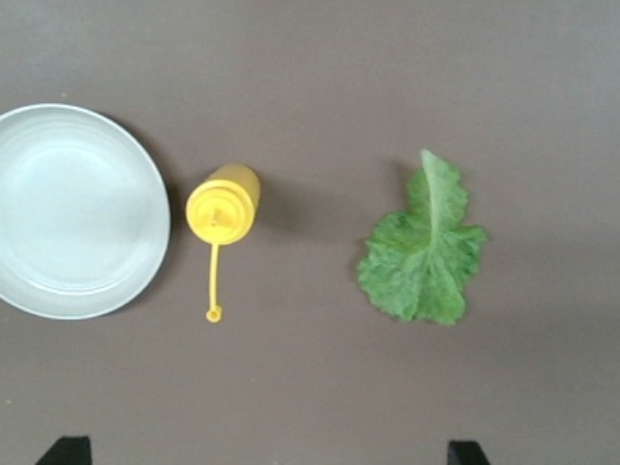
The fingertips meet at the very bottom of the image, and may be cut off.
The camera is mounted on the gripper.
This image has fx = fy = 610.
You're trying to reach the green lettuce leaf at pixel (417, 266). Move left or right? right
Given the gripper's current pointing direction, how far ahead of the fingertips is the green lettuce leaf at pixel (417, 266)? ~406 millimeters
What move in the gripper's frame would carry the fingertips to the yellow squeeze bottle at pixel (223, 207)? 51 millimeters left, then 48 millimeters up, then 265 millimeters forward
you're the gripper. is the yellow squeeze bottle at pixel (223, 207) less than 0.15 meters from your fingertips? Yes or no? no
